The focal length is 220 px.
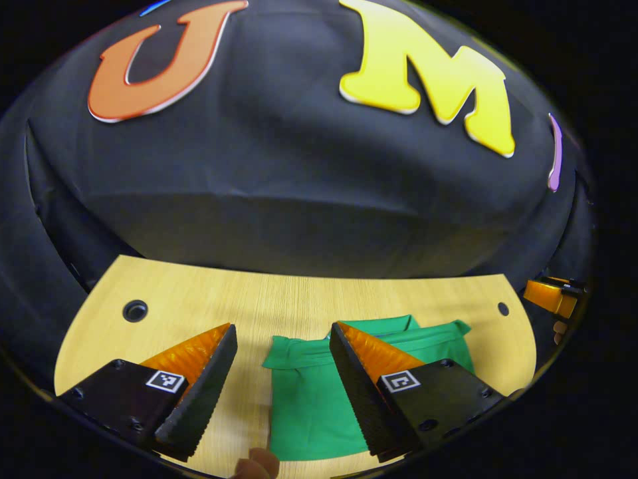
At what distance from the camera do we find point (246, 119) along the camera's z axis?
0.207 meters

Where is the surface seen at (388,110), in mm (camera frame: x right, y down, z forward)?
(94, -182, 211)

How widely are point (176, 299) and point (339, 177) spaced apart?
345mm

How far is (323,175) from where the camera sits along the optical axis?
265 millimetres

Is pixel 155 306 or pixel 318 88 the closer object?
pixel 318 88

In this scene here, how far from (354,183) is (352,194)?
0.018 m

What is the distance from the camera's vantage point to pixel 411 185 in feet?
0.906

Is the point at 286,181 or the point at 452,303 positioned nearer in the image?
the point at 286,181

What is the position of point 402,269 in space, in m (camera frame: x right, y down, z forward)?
(0.170, 0.067, 0.403)

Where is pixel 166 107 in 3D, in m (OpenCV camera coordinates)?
(-0.188, -0.202, 0.171)

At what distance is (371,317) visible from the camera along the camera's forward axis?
34.1cm

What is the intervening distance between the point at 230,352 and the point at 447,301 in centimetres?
43.7

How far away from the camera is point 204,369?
7.4cm

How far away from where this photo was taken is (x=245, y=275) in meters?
0.377

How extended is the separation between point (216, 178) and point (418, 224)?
0.314 m

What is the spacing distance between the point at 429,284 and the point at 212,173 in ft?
1.572

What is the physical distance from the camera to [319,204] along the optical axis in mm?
291

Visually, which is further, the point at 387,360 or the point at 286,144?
the point at 286,144

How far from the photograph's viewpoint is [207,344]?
0.099 meters

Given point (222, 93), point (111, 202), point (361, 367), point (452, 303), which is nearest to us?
point (361, 367)

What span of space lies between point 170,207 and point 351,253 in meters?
0.311

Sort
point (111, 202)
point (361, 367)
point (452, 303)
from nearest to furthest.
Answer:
point (361, 367) < point (111, 202) < point (452, 303)

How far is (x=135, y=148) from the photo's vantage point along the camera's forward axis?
19.2cm
